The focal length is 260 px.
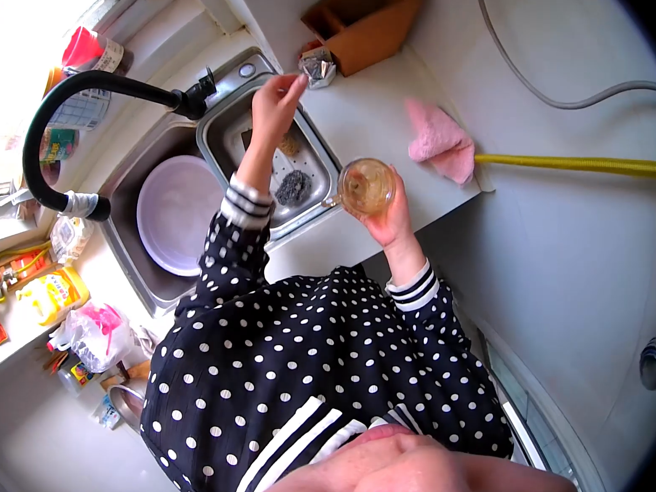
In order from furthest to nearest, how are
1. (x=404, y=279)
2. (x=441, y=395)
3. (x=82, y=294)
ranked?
(x=82, y=294) > (x=404, y=279) > (x=441, y=395)

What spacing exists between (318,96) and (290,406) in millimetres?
499

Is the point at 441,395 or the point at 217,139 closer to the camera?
the point at 441,395

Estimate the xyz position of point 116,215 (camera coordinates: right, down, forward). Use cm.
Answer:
(-62.4, -9.4, 57.3)

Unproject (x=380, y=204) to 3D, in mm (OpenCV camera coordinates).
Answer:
(81, -64, 391)

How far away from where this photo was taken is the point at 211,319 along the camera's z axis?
21.8 cm

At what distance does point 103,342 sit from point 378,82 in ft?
2.889

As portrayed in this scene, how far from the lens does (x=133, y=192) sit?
583 mm

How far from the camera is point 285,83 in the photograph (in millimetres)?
320

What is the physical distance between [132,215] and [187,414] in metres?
0.692

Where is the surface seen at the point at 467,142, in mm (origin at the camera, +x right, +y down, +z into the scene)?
(243, -177, 373)

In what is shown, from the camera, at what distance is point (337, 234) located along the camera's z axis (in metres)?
0.491

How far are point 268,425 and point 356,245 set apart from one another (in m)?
0.379

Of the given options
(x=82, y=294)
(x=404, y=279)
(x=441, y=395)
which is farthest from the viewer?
(x=82, y=294)

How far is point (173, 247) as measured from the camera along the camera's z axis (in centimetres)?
67.5

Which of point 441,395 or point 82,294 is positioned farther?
point 82,294

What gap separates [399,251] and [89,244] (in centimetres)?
82.7

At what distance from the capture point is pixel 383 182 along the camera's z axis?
382mm

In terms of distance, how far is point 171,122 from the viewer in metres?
0.476

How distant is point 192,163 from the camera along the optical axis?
25.71 inches

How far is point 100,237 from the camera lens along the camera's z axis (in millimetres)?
517

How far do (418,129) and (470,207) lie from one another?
0.249 metres
